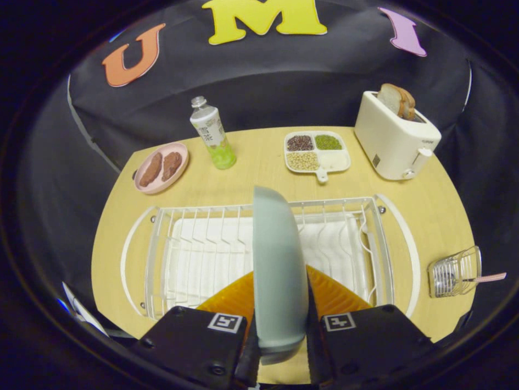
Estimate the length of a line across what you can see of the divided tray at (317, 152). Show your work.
Actual span ≈ 17.6 cm
Opposite edges: (284, 156), (350, 156)
Span in pixels = 350 - 284 = 66 px
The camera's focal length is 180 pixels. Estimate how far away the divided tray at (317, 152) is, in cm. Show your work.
Distance = focal length * actual span / span in pixels = 180 * 17.6 / 66 = 48.0 cm
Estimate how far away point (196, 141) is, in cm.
55.9
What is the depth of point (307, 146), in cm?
47.7
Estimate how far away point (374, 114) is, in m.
0.33
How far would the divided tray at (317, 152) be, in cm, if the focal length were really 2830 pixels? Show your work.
Distance = focal length * actual span / span in pixels = 2830 * 17.6 / 66 = 754.7 cm
